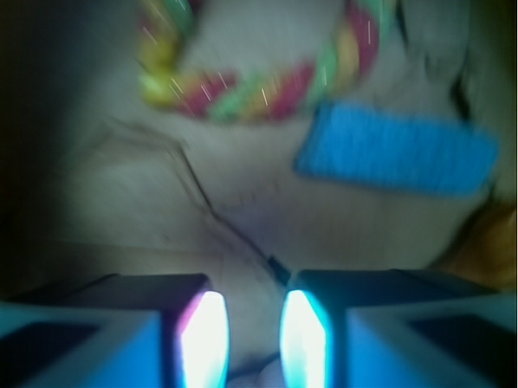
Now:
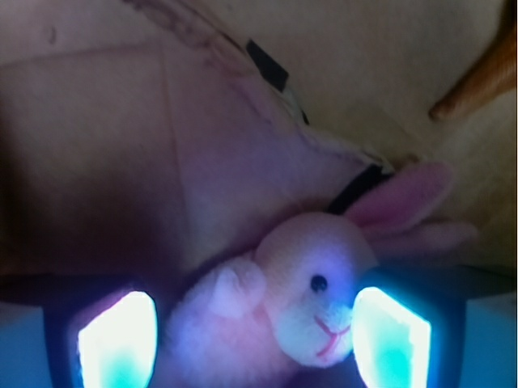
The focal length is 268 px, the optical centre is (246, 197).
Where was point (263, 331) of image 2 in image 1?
out of view
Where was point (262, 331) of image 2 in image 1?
out of view
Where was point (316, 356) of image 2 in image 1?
out of view
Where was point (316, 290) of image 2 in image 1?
out of view
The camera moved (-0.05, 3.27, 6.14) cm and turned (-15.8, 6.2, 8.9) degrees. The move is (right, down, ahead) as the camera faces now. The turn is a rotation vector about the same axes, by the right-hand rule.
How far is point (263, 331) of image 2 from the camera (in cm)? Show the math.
Same point in image 1: out of view, so can't triangulate
Depth by eye ≈ 8.0 cm
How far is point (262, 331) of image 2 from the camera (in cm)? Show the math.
Same point in image 1: out of view, so can't triangulate
Depth by eye ≈ 8.0 cm
